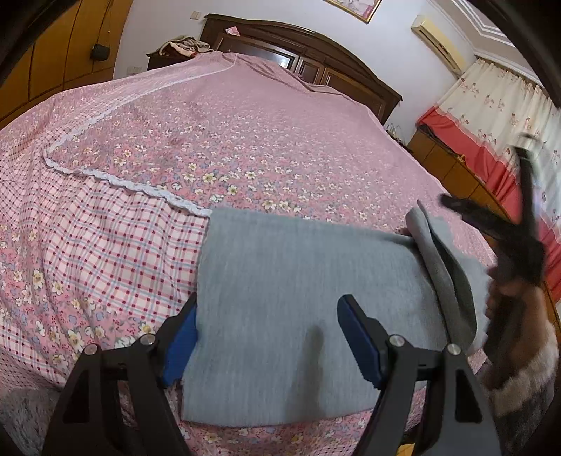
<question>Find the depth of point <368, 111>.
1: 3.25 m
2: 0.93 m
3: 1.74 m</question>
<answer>3</answer>
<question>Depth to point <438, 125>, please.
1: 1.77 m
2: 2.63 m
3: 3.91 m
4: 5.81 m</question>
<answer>1</answer>
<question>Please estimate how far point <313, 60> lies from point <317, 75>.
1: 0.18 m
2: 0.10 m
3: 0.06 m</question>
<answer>1</answer>
